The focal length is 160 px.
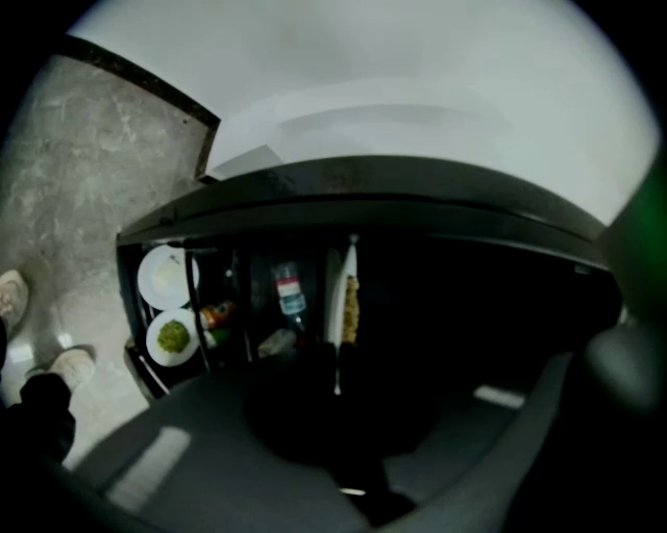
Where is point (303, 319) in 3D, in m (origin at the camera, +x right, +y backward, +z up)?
(-0.078, -0.380, -0.136)

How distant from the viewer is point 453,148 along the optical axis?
323mm

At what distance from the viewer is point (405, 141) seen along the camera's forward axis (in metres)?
0.359

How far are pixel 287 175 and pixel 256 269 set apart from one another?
348 millimetres

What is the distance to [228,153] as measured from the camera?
40.9 centimetres

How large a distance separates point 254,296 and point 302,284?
0.135 meters

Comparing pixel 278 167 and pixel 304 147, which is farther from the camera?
pixel 304 147

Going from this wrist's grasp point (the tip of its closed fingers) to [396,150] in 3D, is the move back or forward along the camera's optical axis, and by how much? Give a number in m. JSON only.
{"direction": "forward", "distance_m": 0.261}

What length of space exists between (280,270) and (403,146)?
479 millimetres

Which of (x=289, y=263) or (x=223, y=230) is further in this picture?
(x=289, y=263)

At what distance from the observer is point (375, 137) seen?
1.244 ft

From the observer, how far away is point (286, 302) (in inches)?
14.11

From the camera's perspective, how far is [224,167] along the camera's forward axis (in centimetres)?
44.5

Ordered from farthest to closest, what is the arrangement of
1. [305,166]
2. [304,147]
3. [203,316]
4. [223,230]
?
[304,147]
[203,316]
[223,230]
[305,166]

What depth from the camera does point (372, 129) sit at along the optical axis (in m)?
0.376

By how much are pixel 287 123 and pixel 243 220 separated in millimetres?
520

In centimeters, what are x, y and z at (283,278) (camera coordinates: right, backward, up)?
(-12.0, -35.9, -3.1)

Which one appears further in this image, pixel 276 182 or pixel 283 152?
pixel 283 152

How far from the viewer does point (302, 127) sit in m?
0.406

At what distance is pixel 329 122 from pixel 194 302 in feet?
1.904

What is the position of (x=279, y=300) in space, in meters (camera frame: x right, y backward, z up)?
(-0.142, -0.388, -0.091)

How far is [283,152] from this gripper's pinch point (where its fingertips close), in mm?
582

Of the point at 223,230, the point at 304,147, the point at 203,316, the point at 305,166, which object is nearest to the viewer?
the point at 305,166

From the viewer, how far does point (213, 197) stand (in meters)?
0.092

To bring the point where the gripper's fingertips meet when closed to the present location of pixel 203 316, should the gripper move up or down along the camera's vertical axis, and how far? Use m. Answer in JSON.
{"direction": "down", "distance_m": 0.076}

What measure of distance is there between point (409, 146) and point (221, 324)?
722 millimetres

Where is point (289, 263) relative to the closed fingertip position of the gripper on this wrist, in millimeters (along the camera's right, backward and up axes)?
(-118, -259, 57)
